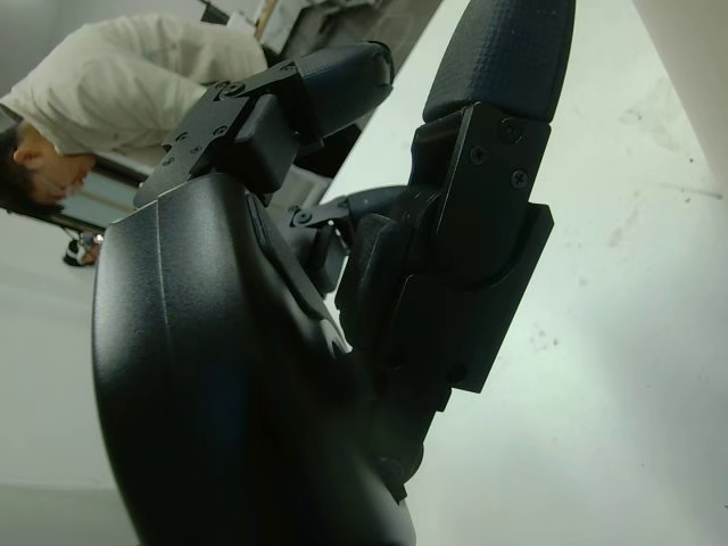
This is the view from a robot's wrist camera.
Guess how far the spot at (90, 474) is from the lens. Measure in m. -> 1.121 m
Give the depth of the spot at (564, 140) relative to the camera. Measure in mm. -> 221 mm
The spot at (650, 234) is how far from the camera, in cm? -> 16.6 cm
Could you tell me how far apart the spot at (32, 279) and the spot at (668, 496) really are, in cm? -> 214.5 cm
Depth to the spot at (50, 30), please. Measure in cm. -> 172.1 cm
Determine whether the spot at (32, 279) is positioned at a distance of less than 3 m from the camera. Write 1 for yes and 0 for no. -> 1
